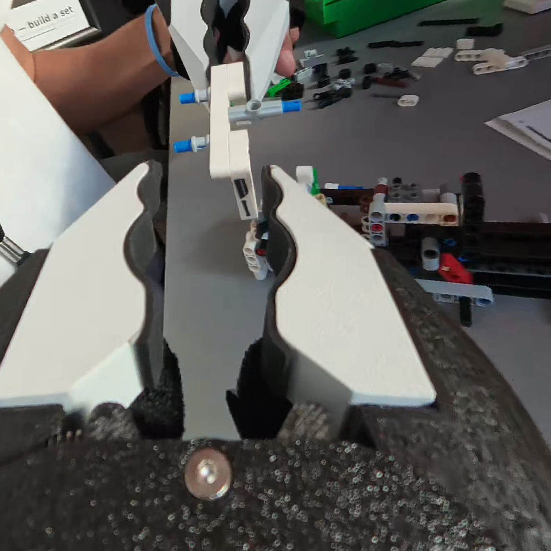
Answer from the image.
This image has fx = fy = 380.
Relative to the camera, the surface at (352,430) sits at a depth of 7.3 centimeters.
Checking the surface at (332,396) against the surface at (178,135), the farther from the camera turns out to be the surface at (178,135).
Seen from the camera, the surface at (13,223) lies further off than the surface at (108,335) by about 14.2 centimeters.
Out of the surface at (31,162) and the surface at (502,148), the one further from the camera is the surface at (502,148).
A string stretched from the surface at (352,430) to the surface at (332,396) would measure 0.7 centimeters.
